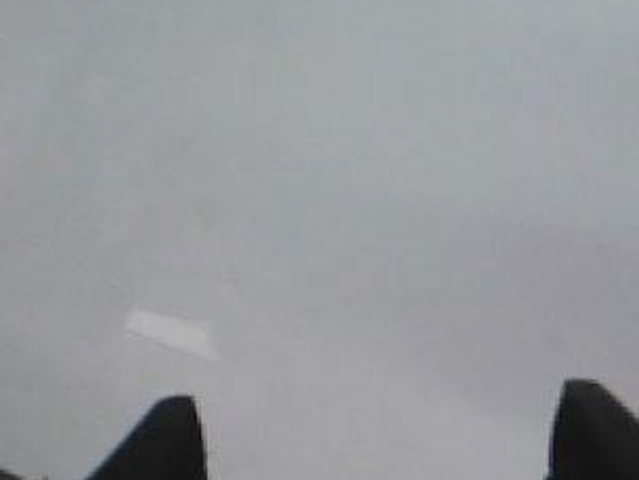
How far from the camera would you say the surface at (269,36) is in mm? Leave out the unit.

354

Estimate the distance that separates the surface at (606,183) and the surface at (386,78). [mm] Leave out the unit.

80

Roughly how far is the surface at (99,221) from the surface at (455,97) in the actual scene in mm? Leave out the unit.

140

